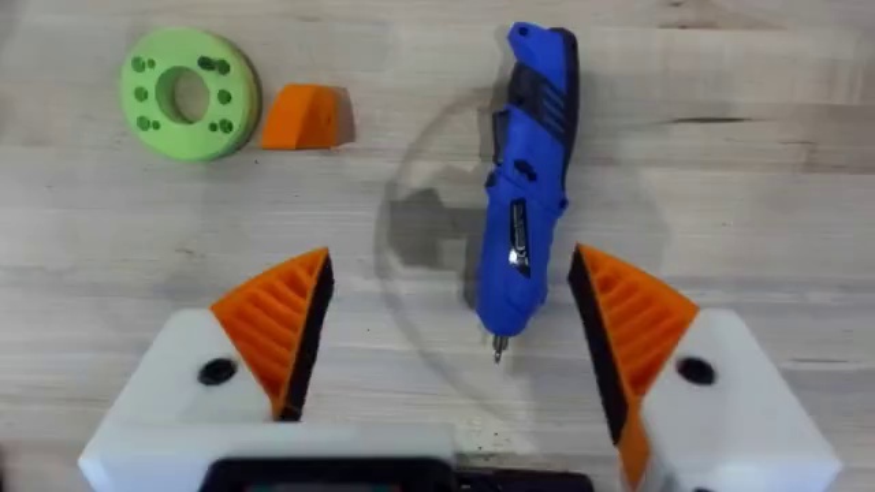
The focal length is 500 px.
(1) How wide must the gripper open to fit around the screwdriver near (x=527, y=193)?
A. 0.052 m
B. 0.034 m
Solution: A
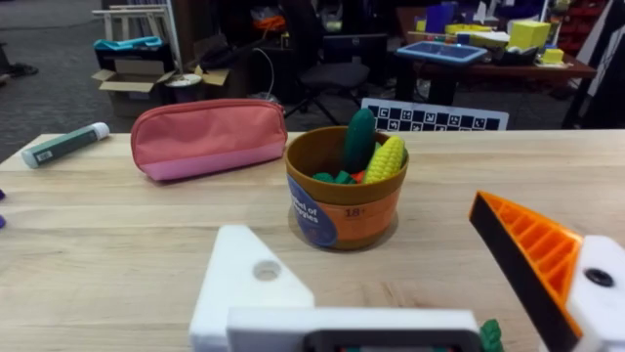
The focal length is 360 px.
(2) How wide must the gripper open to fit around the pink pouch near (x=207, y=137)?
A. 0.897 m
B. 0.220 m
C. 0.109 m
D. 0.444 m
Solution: C
